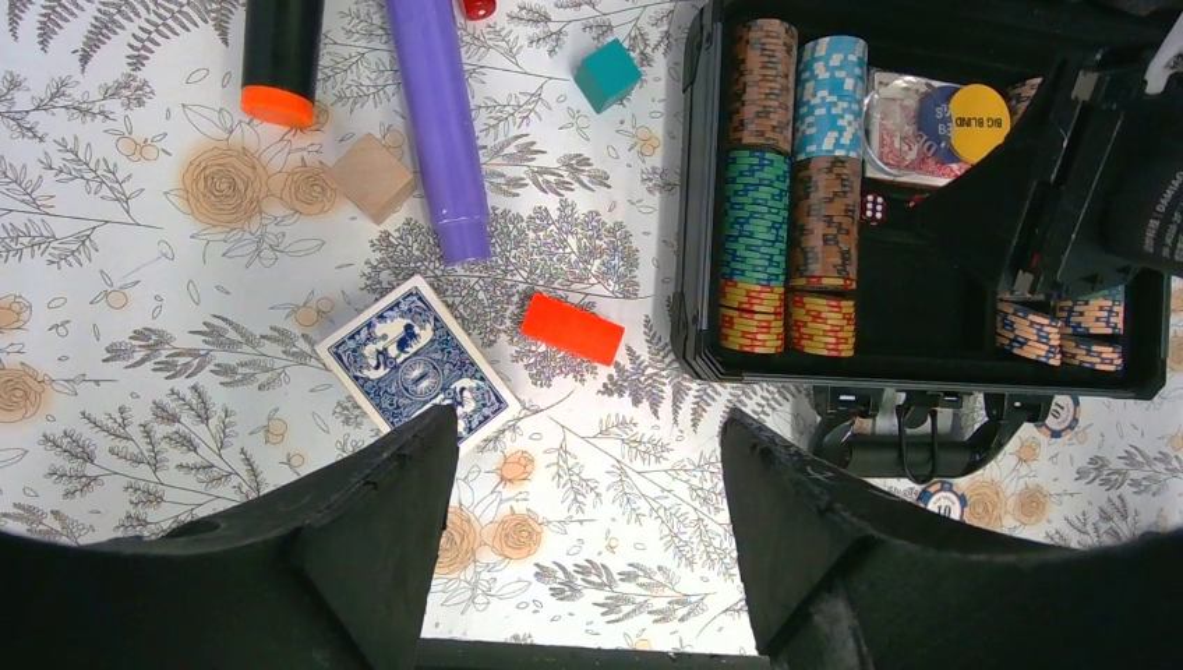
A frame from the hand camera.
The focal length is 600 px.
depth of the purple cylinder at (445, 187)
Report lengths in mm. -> The z-distance from the camera to the purple cylinder at (445, 187) is 306 mm.
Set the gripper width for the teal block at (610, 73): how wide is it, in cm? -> Width-wise, the teal block at (610, 73) comes in at 3.2 cm.
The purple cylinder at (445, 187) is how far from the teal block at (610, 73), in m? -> The distance of the teal block at (610, 73) from the purple cylinder at (445, 187) is about 0.111 m.
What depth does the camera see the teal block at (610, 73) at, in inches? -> From where the picture was taken, the teal block at (610, 73) is about 12.9 in away.
